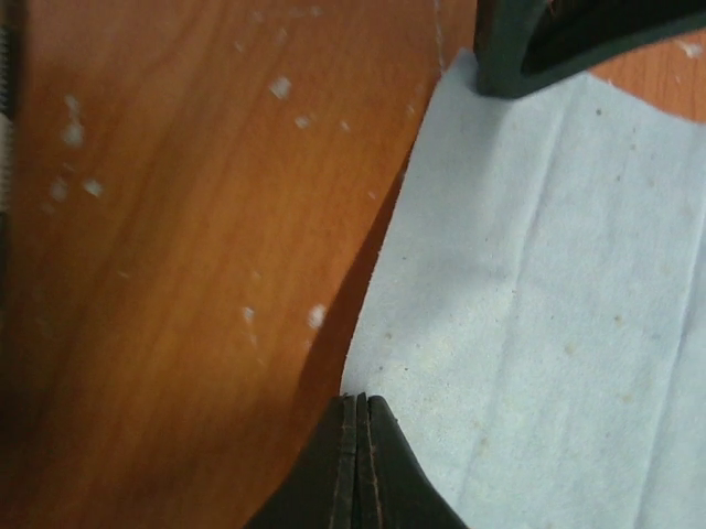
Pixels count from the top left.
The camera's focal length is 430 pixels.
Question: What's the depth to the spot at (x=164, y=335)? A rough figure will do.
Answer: 11cm.

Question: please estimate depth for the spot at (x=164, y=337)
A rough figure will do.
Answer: 11cm.

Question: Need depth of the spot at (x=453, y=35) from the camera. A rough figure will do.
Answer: 13cm.

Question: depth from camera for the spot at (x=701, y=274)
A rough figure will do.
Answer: 13cm.

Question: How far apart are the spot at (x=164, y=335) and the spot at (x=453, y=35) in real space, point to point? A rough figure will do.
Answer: 12cm.

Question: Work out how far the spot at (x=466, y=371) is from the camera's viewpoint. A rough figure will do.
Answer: 12cm.

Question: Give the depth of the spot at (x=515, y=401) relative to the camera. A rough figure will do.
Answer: 12cm.

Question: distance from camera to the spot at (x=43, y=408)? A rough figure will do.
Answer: 11cm.

